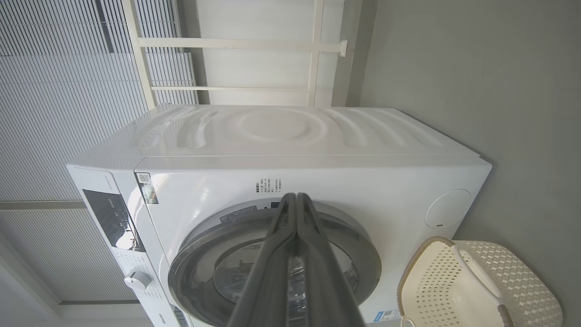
Q1. what depth is pixel 304,187 at
Options: 128 mm | 418 mm | 231 mm
A1. 418 mm

Q2. what depth is pixel 100,69 at
Options: 1247 mm | 4959 mm | 2486 mm | 625 mm
A2. 1247 mm

Q3. what depth is pixel 347,91 at
Options: 1127 mm | 683 mm
A3. 1127 mm

